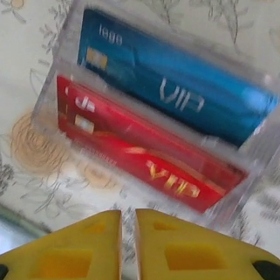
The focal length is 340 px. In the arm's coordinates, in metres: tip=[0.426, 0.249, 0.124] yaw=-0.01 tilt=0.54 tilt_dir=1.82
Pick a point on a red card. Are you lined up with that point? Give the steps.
Red card: pixel (144, 153)
Spot straight below the gripper: (152, 178)
Error right in the picture ~ -0.002 m
Error up in the picture ~ 0.014 m
Picture right, in the arm's axes = (cos(yaw), sin(yaw)) = (cos(-0.01), sin(-0.01)) = (1.000, -0.010)
Picture up, in the arm's axes = (-sin(yaw), cos(yaw)) = (0.010, 1.000)
Move = error right * picture right + error up * picture up = -0.002 * (1.000, -0.010) + 0.014 * (0.010, 1.000) = (-0.002, 0.014) m
New position = tip + move = (0.426, 0.249) + (-0.002, 0.014) = (0.424, 0.263) m
Length of the move = sqrt((-0.002)**2 + 0.014**2) = 0.014 m
Lined up (within 0.02 m)? 0.014 < 0.02, so yes
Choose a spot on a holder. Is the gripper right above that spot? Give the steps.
Holder: pixel (268, 140)
Spot straight below the gripper: (152, 178)
Error right in the picture ~ 0.052 m
Error up in the picture ~ 0.021 m
Picture right, in the arm's axes = (cos(yaw), sin(yaw)) = (cos(-0.01), sin(-0.01)) = (1.000, -0.010)
Picture up, in the arm's axes = (-sin(yaw), cos(yaw)) = (0.010, 1.000)
Move = error right * picture right + error up * picture up = 0.052 * (1.000, -0.010) + 0.021 * (0.010, 1.000) = (0.052, 0.020) m
New position = tip + move = (0.426, 0.249) + (0.052, 0.020) = (0.478, 0.269) m
Length of the move = sqrt(0.052**2 + 0.020**2) = 0.056 m
Lined up (within 0.02 m)? 0.056 >= 0.02, so no
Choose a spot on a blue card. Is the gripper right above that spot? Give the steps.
Blue card: pixel (174, 84)
Spot straight below the gripper: (152, 178)
Error right in the picture ~ 0.014 m
Error up in the picture ~ 0.045 m
Picture right, in the arm's axes = (cos(yaw), sin(yaw)) = (cos(-0.01), sin(-0.01)) = (1.000, -0.010)
Picture up, in the arm's axes = (-sin(yaw), cos(yaw)) = (0.010, 1.000)
Move = error right * picture right + error up * picture up = 0.014 * (1.000, -0.010) + 0.045 * (0.010, 1.000) = (0.014, 0.045) m
New position = tip + move = (0.426, 0.249) + (0.014, 0.045) = (0.440, 0.294) m
Length of the move = sqrt(0.014**2 + 0.045**2) = 0.047 m
Lined up (within 0.02 m)? 0.047 >= 0.02, so no
